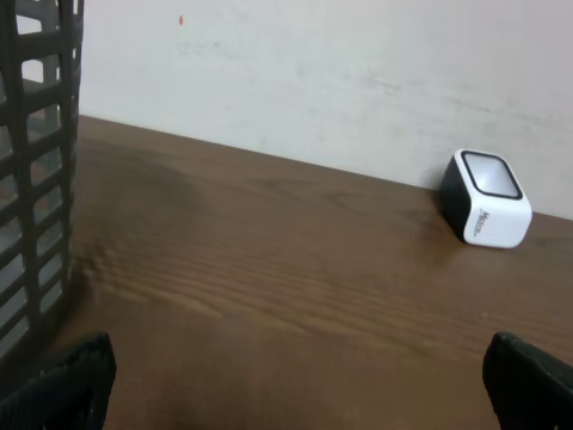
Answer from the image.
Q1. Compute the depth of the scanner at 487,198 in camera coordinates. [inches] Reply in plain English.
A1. The image puts the scanner at 487,198 at a depth of 18.7 inches.

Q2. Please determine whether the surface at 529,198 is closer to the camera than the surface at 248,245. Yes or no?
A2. No.

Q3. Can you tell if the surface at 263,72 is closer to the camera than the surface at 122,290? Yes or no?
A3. No.

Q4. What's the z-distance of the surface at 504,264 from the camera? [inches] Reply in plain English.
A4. Measured from the camera, the surface at 504,264 is 18.4 inches away.

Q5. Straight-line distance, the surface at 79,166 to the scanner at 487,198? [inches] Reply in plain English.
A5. From the surface at 79,166 to the scanner at 487,198 it is 19.8 inches.

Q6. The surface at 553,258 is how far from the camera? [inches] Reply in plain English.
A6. The surface at 553,258 has a depth from the camera of 19.8 inches.

